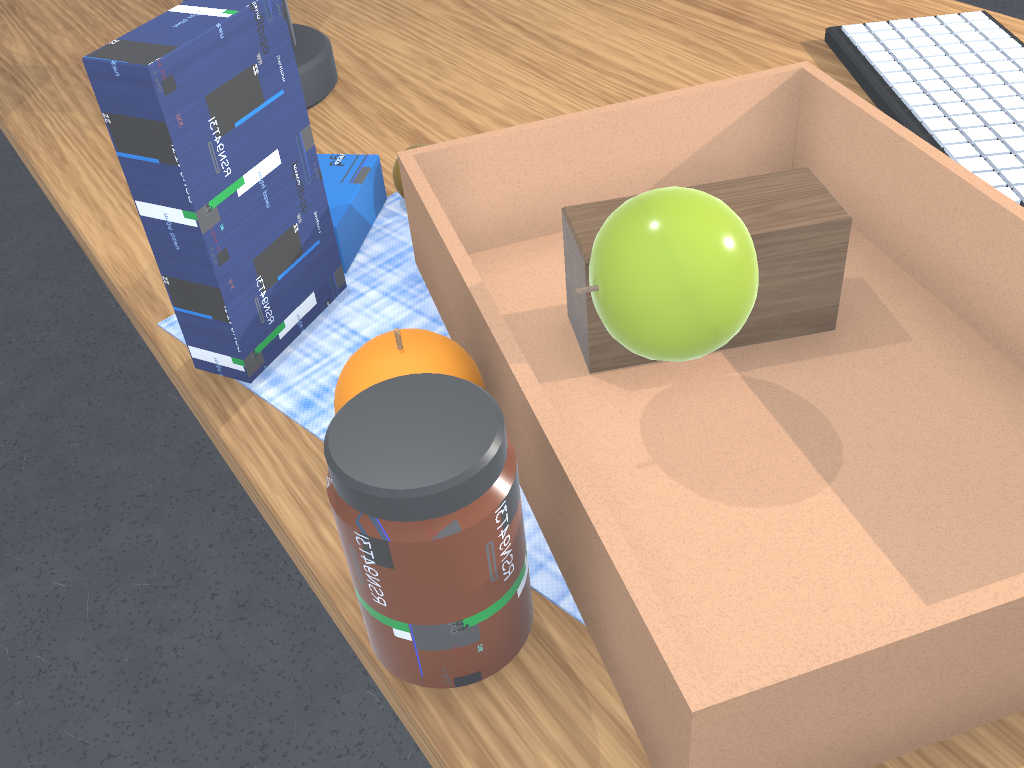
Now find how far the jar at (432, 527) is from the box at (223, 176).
24.2 centimetres
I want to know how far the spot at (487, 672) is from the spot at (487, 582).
5.0 centimetres
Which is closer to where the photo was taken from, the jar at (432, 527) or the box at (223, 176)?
The jar
